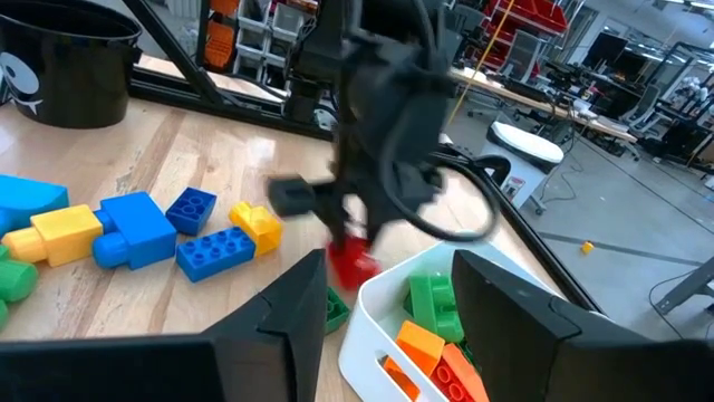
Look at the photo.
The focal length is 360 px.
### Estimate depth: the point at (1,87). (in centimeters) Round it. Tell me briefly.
Along the camera's viewing axis, the point at (1,87) is 41 centimeters out.

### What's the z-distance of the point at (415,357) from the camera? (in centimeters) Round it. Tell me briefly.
The distance from the camera to the point at (415,357) is 25 centimeters.

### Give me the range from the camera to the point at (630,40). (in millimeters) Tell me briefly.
From the lens, the point at (630,40) is about 4713 millimeters away.

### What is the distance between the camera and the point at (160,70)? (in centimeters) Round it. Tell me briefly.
The depth of the point at (160,70) is 61 centimeters.

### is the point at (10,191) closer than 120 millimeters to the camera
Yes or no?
no

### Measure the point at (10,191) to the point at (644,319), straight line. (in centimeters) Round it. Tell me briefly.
The estimated distance from the point at (644,319) to the point at (10,191) is 277 centimeters.

